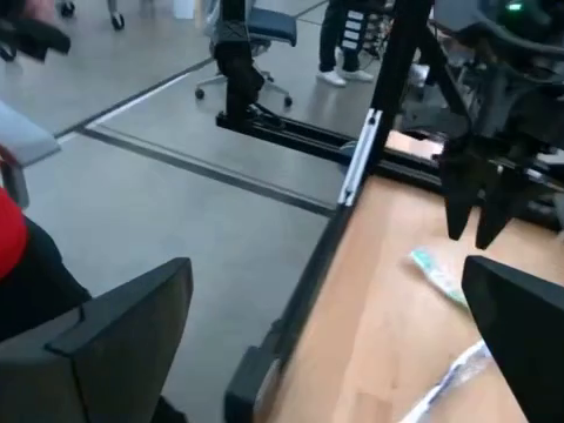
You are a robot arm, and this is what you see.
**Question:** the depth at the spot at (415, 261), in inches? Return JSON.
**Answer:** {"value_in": 18.7}

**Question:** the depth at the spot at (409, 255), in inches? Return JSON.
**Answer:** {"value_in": 19.0}

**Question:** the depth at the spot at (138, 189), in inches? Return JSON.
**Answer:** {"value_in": 73.4}

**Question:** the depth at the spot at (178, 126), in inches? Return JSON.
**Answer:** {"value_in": 93.3}

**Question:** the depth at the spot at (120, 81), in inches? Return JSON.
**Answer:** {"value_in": 109.1}

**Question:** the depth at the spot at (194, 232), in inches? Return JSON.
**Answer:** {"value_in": 66.2}

